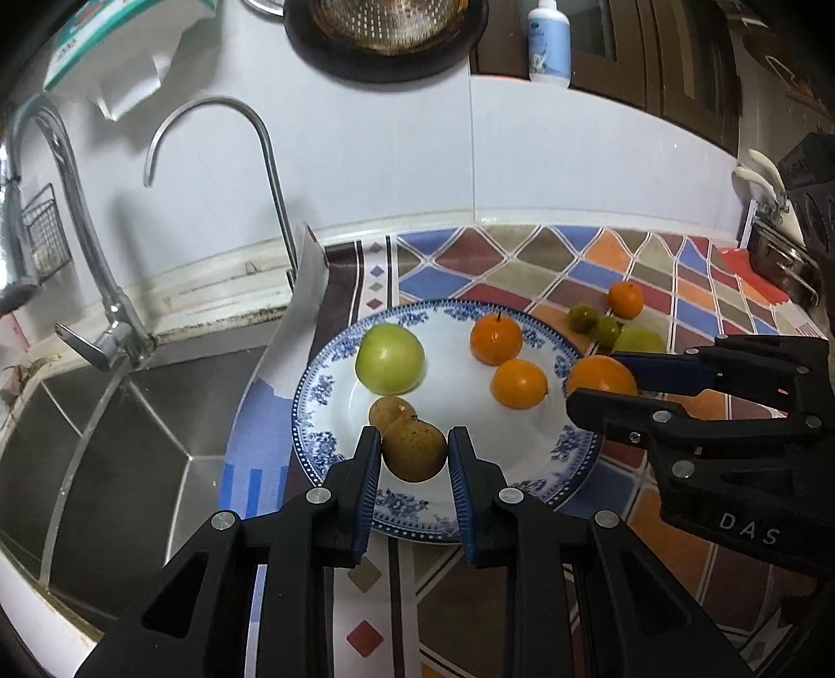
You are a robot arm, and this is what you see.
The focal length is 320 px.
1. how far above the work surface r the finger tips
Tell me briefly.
The tool tip's height over the work surface is 0.063 m.
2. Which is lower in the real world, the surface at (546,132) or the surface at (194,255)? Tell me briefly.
The one that's lower is the surface at (194,255).
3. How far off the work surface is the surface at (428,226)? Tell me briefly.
Measured up from the work surface, the surface at (428,226) is at 0.045 m.
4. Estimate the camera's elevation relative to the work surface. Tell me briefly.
The camera is 0.174 m above the work surface.
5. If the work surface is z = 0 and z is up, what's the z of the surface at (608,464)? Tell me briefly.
Relative to the work surface, the height of the surface at (608,464) is 0.000 m.
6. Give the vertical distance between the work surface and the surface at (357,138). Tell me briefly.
Measured up from the work surface, the surface at (357,138) is at 0.170 m.
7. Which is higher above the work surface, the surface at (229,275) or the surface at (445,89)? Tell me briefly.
The one that's higher is the surface at (445,89).
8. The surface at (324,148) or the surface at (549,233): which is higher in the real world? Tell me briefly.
Of the surface at (324,148) and the surface at (549,233), the surface at (324,148) is higher.
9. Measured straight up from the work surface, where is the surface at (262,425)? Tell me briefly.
Relative to the work surface, the height of the surface at (262,425) is 0.000 m.
